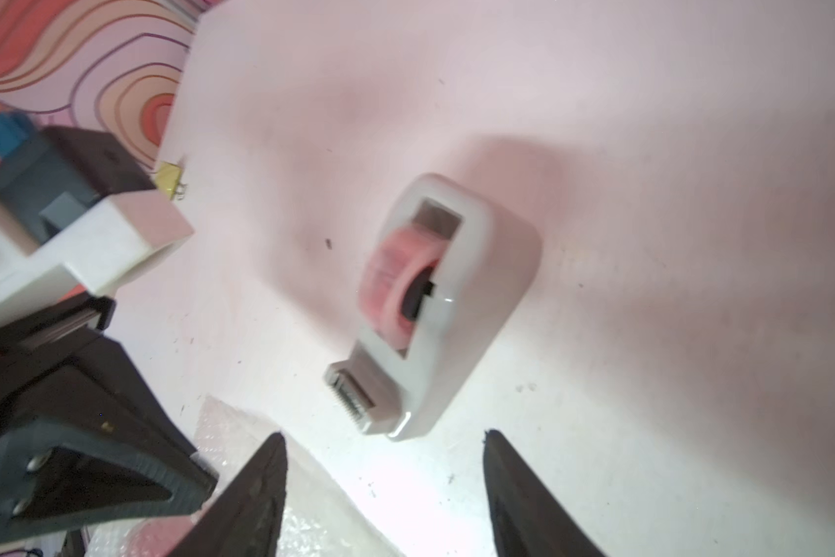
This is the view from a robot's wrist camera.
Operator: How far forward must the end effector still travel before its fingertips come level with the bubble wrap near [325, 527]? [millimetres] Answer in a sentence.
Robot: Only counting the approach direction, the bubble wrap near [325, 527] is forward of the fingertip plane by 52 millimetres.
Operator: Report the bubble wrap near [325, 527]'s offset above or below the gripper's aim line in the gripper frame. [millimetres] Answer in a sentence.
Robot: The TCP, moving up or down in the end effector's frame to center on the bubble wrap near [325, 527], needs to go 141 millimetres down.
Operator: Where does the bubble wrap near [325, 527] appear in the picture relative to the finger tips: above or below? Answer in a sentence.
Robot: In the picture, the bubble wrap near [325, 527] is below the finger tips.
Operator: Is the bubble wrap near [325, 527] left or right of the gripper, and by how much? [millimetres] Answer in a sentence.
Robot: The left/right displacement of the bubble wrap near [325, 527] relative to the tool tip is 40 millimetres left.
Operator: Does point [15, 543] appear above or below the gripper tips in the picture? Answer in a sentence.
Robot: In the picture, point [15, 543] is below the gripper tips.
